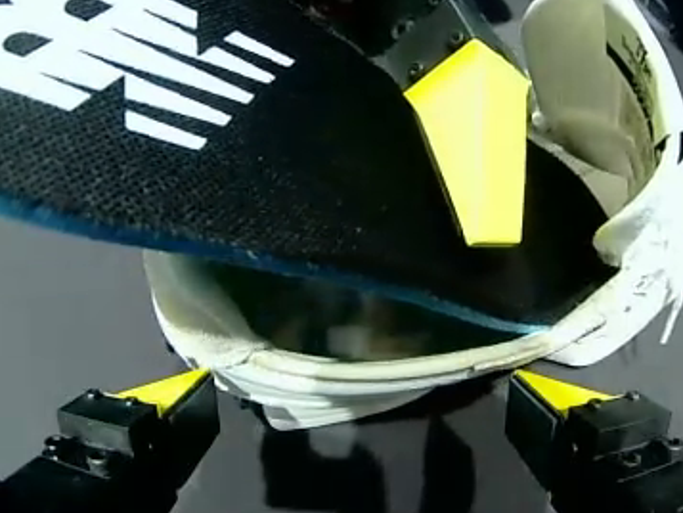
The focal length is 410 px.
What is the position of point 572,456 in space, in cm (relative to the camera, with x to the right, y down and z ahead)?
(4.7, 4.3, 6.8)

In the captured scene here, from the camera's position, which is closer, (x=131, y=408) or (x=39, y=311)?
(x=131, y=408)

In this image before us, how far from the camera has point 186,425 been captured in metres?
0.090

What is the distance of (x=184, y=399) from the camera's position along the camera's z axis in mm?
92

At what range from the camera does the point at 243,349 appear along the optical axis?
0.108m

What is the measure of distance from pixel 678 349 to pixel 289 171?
24.1 centimetres

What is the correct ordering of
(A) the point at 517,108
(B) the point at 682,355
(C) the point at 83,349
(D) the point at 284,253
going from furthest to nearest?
(C) the point at 83,349 > (B) the point at 682,355 > (A) the point at 517,108 > (D) the point at 284,253

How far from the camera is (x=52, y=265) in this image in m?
0.231

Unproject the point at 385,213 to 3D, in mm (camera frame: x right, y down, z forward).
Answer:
(7, -7, 66)

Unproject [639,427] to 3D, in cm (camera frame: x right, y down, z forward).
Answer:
(5.7, 3.5, 5.9)

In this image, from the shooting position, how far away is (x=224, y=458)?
17.7cm

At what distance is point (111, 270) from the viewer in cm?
22.5

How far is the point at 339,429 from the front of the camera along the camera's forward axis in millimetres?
180

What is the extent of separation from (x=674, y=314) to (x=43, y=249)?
1.342 ft

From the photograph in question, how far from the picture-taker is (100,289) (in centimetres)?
22.1

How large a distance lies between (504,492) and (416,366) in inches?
4.38

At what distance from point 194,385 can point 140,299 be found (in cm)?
13.8

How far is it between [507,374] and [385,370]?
4.08 inches

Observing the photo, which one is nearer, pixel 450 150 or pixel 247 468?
pixel 450 150

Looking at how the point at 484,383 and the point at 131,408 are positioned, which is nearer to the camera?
the point at 131,408

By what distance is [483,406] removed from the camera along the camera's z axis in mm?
177

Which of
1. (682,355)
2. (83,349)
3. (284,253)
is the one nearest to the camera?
(284,253)

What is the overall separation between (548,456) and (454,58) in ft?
0.306
